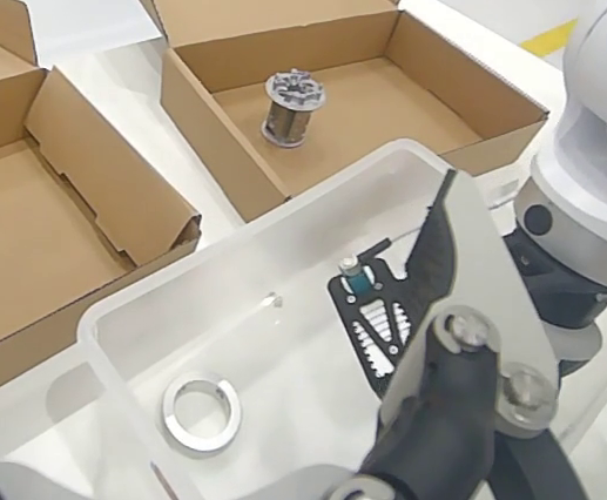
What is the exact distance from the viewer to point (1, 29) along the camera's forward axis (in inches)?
18.40

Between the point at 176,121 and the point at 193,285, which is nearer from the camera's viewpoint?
the point at 193,285

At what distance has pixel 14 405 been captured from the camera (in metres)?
0.340

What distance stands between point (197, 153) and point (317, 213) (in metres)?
0.151

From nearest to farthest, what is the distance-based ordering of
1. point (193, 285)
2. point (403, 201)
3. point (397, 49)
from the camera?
point (193, 285)
point (403, 201)
point (397, 49)

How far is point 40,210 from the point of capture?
42.9cm

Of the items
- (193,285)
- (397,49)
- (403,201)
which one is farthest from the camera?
(397,49)

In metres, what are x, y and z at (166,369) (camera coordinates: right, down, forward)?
(-0.091, 0.082, 0.389)

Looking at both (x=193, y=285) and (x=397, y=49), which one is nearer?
(x=193, y=285)

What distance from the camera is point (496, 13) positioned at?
2224mm

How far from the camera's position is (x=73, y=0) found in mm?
1580

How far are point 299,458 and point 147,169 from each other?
214mm

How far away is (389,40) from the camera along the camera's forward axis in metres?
0.693

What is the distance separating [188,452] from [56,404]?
87mm

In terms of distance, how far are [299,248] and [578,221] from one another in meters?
0.197

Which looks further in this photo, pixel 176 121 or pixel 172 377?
pixel 176 121

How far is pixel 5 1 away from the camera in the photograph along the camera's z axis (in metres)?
0.446

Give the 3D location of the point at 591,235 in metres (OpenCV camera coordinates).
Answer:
(0.126, -0.008, 0.293)

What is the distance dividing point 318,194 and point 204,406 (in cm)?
16.2

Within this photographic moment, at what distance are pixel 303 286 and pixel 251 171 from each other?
9.8cm

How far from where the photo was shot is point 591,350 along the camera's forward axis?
1.115 feet

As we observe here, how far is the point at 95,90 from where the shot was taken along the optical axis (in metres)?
0.536

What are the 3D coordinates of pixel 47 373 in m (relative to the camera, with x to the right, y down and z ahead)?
(-0.165, 0.085, 0.359)
